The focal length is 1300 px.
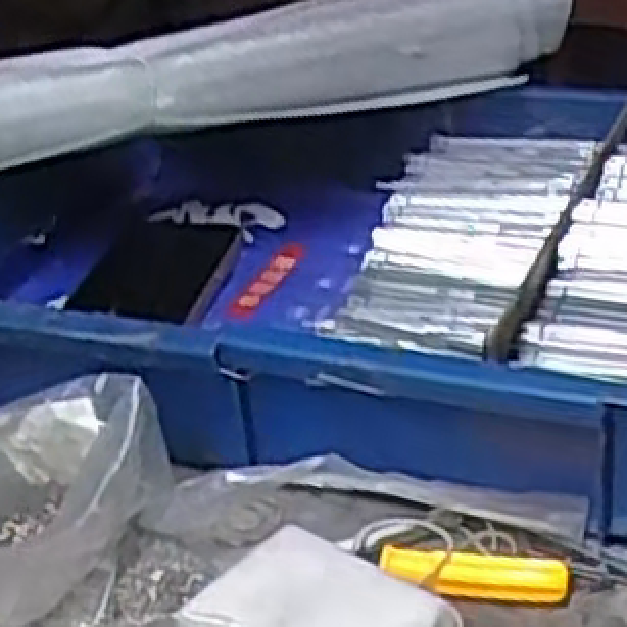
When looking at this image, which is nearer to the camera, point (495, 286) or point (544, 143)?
point (495, 286)

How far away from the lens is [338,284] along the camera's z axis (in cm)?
67.4

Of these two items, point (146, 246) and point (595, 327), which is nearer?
point (595, 327)

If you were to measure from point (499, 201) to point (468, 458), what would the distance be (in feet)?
0.64

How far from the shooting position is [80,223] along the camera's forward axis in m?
0.71

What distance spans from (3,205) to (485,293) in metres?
0.26

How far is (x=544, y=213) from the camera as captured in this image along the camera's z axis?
0.64m

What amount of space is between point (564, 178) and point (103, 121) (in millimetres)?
228

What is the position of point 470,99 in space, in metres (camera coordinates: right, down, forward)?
(0.080, -0.109, 0.672)

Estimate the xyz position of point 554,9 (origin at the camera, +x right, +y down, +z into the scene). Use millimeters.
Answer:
(123, -155, 673)

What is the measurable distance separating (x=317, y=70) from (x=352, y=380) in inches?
8.86

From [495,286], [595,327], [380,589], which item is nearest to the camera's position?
[380,589]

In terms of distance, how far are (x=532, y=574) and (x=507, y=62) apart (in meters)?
0.31

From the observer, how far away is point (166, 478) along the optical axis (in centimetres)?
49.9

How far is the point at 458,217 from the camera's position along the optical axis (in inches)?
25.78

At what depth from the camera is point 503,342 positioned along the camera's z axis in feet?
1.55

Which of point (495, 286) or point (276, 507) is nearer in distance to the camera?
point (276, 507)

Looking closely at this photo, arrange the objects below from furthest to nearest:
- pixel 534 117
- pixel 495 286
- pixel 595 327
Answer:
pixel 534 117 > pixel 495 286 > pixel 595 327

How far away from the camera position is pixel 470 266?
0.63m

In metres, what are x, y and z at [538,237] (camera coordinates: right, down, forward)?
(0.109, -0.036, 0.634)

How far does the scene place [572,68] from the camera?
1720 millimetres

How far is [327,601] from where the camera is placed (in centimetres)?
44.5
